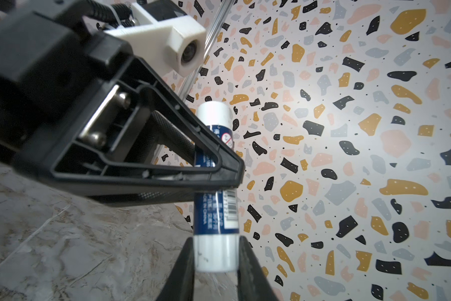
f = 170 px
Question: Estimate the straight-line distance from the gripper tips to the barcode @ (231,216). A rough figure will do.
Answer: 2 centimetres.

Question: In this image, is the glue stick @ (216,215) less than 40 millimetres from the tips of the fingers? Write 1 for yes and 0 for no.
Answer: 1

